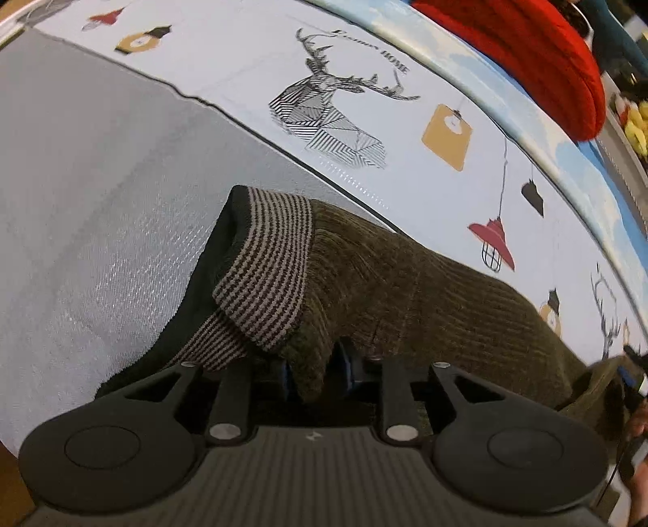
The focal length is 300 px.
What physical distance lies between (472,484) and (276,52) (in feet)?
1.271

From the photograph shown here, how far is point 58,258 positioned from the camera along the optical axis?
15.8cm

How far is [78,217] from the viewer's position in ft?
0.561

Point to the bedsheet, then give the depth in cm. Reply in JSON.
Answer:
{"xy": [352, 118], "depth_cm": 27.8}

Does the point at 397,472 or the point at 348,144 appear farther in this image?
the point at 348,144

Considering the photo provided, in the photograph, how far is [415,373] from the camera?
3.67 inches

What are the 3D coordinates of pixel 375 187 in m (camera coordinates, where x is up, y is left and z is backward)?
(0.074, -0.053, -0.257)

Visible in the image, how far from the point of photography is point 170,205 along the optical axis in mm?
196

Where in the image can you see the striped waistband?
[263,276]

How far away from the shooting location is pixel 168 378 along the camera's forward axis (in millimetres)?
83

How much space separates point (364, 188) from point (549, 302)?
0.282m

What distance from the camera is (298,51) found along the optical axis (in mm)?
293

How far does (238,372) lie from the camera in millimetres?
88

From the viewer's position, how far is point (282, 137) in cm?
24.3

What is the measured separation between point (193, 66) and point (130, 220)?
0.187 m

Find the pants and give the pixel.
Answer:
(425, 300)

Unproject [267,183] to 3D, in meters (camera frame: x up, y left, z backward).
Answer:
(0.067, 0.037, -0.225)

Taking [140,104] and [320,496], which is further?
[140,104]

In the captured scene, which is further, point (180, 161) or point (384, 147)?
point (384, 147)

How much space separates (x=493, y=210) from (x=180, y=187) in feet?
1.071
